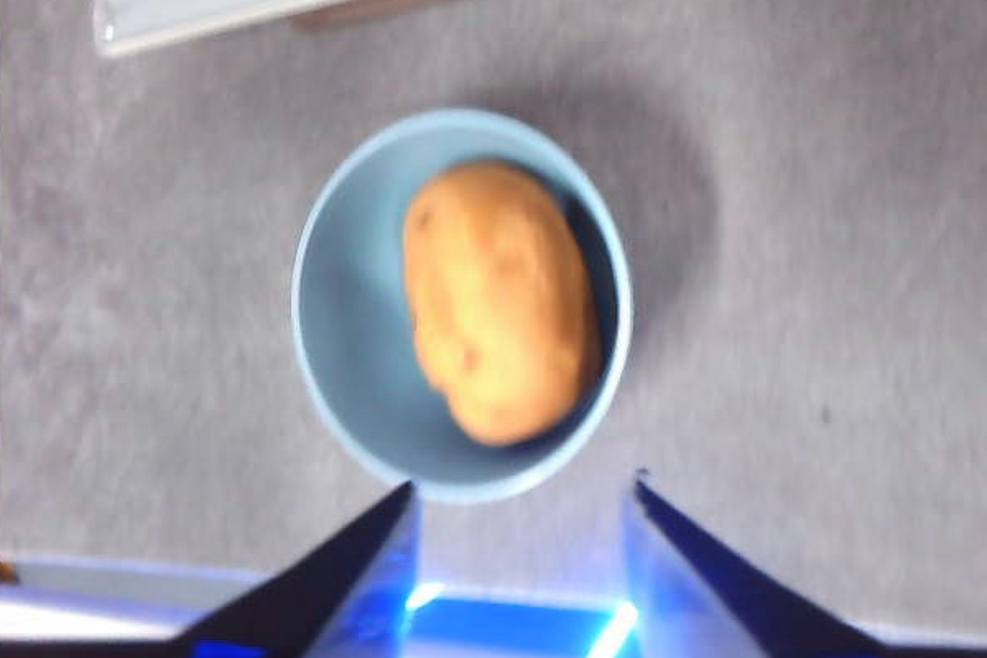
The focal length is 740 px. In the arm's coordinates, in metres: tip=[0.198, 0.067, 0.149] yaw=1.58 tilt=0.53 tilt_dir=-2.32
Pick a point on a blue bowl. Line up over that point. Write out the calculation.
Blue bowl: at (344, 374)
Where the gripper would land: (529, 497)
Gap right in the image ≈ -0.111 m
Gap up in the image ≈ 0.015 m
Image right, in the arm's axes = (cos(yaw), sin(yaw)) = (cos(1.58), sin(1.58)) = (-0.009, 1.000)
Image up, in the arm's axes = (-sin(yaw), cos(yaw)) = (-1.000, -0.009)
Move = gap right · image right + gap up · image up = -0.111 · (-0.009, 1.000) + 0.015 · (-1.000, -0.009) = (-0.014, -0.111) m
Target = tip + move = (0.198, 0.067) + (-0.014, -0.111) = (0.184, -0.044) m
Distance to move = √((-0.014)² + (-0.111)²) = 0.112 m
Already lined up (within 0.02 m)? 0.112 ≥ 0.02, so no
